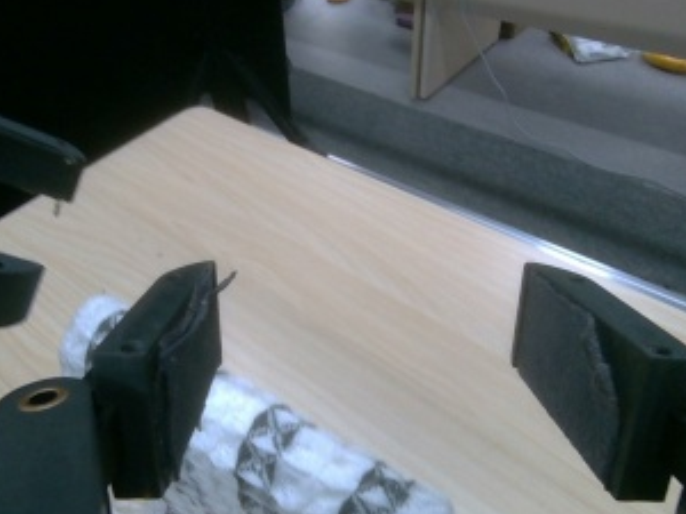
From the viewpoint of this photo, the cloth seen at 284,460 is 5.2 in away.
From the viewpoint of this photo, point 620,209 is 53.7 in away.
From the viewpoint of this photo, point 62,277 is 17.7 in away.
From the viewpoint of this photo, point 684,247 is 49.7 in away.
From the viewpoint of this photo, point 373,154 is 62.5 in away.
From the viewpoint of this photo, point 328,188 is 20.4 in away.
